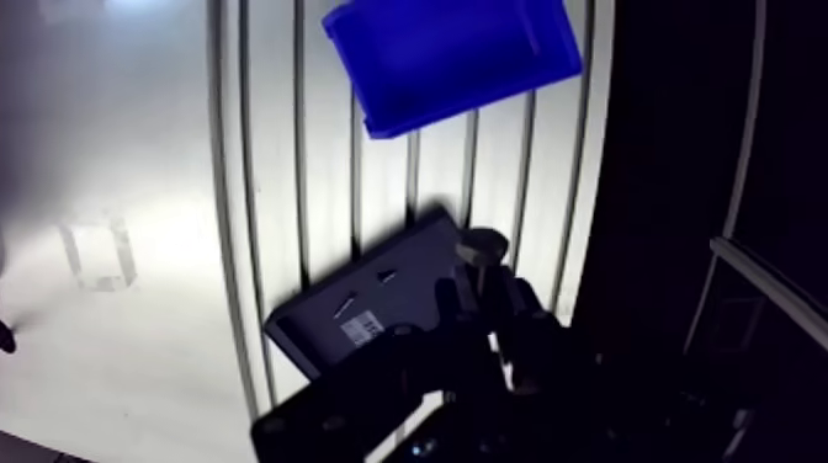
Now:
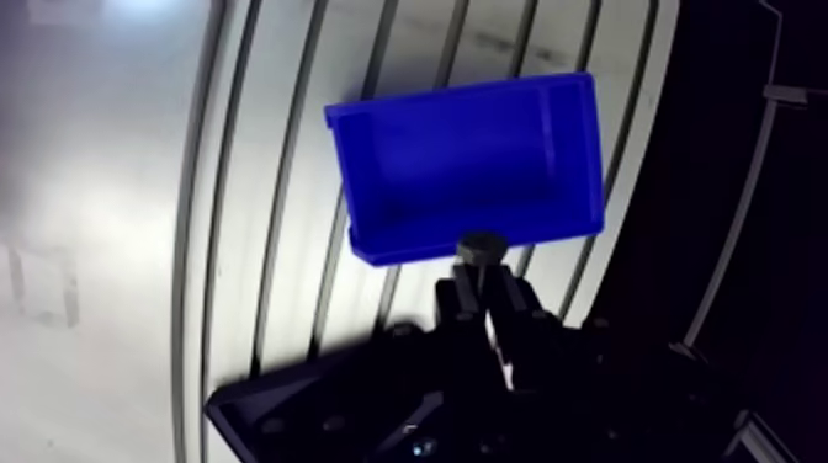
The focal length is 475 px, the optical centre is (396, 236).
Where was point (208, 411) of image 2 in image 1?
[267, 330]
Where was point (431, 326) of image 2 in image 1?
[458, 200]
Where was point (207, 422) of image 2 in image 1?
[268, 341]
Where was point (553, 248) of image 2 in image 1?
[552, 107]
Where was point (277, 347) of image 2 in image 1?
[322, 252]
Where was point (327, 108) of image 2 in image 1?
[324, 20]
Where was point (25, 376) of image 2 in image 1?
[92, 350]
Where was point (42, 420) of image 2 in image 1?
[114, 392]
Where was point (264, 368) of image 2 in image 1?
[313, 276]
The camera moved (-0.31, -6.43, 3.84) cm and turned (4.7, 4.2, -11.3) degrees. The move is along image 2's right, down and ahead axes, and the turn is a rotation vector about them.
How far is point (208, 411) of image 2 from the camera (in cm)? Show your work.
Match in image 1: (267, 330)
Lens distortion: too large to triangulate
Depth by eye: about 39.1 cm
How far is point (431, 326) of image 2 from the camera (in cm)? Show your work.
Match in image 1: (458, 200)
Lens distortion: small
With the camera's turn undone = (458, 200) rotated by (-4.7, -4.2, 11.3) degrees = (425, 248)
Disparity in y = 248 - 326 = -78 px
Pixels from centre = 248 - 236 = 12 px
Depth = (focal length * move down - pixels from centre * move ahead) / disparity = (475 * (-6.43) - 12 * 3.84) / (-78) = (-3054.25 - 46.08) / (-78) = -3100.33 / (-78) = 39.7 cm
